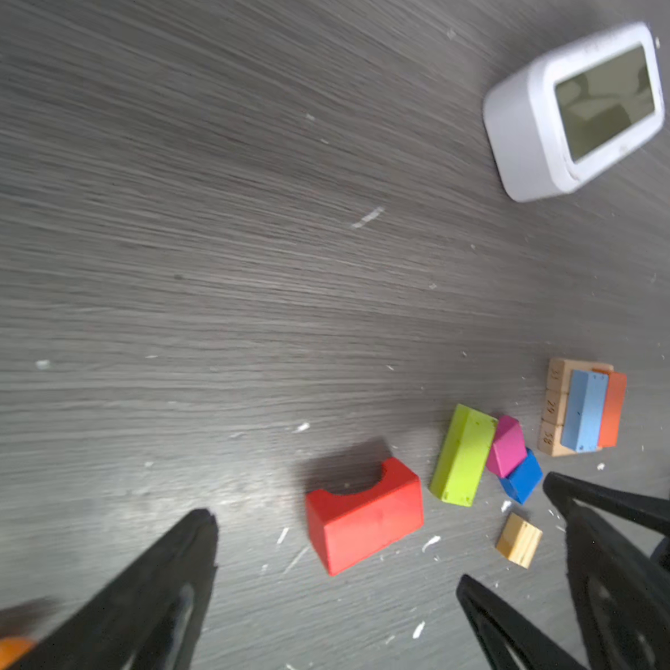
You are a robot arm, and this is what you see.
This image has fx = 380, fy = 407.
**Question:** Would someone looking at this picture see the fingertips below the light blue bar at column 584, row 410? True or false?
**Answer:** True.

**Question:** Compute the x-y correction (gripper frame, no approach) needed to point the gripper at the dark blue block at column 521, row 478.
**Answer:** To line the gripper up with the dark blue block at column 521, row 478 in its own frame, it should move 10.8 centimeters right and 14.8 centimeters down.

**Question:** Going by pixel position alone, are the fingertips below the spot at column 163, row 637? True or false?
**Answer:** False.

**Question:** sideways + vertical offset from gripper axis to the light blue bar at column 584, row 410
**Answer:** The in-plane displacement from the gripper axis to the light blue bar at column 584, row 410 amounts to 16.3 centimeters right and 11.3 centimeters down.

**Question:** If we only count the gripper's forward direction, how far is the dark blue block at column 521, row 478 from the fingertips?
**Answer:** The forward offset of the dark blue block at column 521, row 478 from the gripper's fingertips along the gripper's axis is 14.6 centimeters.

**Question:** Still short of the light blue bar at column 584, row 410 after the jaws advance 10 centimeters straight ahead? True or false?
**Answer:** true

